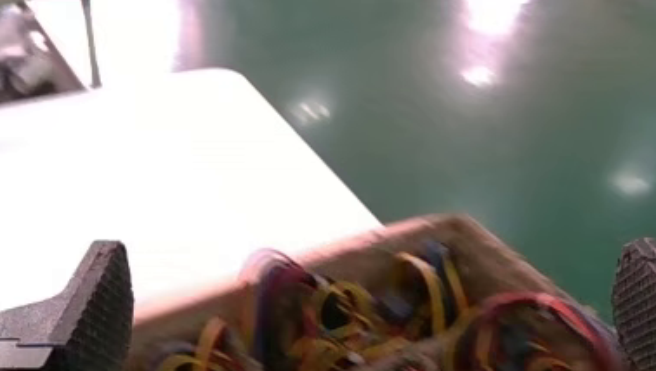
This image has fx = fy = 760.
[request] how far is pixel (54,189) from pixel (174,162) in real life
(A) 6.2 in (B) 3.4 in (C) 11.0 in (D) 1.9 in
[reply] A
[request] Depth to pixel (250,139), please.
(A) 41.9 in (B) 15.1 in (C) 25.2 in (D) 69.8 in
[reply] A
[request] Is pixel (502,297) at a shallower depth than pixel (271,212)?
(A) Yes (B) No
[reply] A
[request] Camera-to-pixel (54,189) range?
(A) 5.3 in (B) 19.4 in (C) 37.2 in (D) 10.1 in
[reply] C
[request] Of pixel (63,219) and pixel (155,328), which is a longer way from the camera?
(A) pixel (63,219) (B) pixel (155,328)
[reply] A
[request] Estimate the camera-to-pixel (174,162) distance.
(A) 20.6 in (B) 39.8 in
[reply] B
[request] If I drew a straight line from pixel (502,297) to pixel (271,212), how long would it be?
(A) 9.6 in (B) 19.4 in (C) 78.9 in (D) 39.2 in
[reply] B
